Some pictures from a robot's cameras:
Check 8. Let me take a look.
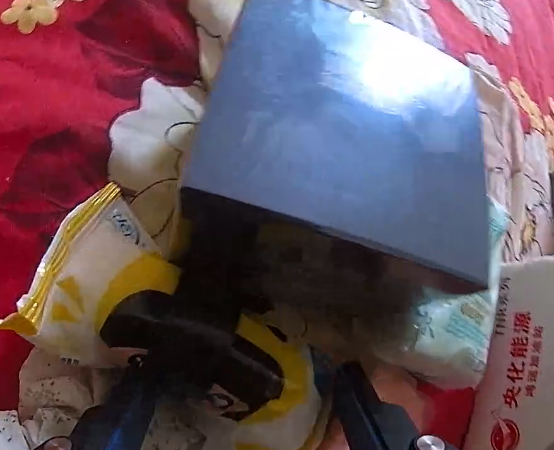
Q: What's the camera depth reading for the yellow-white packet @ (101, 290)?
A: Approx. 8.8 cm.
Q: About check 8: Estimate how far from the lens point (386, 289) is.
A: Approx. 9.9 cm.
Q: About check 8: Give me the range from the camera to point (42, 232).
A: Approx. 10.7 cm.
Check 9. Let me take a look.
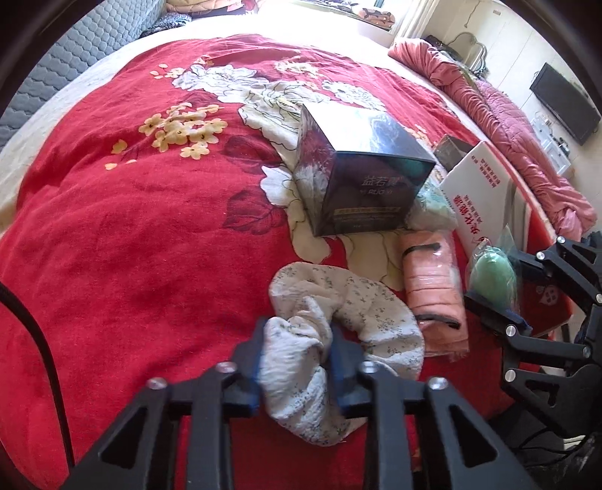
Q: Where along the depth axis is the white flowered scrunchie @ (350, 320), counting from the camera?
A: Approx. 12.0 cm.
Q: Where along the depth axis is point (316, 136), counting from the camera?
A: Approx. 12.7 cm.
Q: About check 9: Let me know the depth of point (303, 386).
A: Approx. 8.7 cm.
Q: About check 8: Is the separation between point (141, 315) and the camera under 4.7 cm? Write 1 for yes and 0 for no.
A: 0
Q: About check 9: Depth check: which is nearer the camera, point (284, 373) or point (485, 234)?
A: Point (284, 373).
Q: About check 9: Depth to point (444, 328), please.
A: Approx. 12.4 cm.
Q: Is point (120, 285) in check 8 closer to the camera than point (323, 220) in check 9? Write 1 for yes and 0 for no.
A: 1
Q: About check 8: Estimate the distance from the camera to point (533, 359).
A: Approx. 13.2 cm.
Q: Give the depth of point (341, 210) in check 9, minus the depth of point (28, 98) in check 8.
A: 3.5 cm.
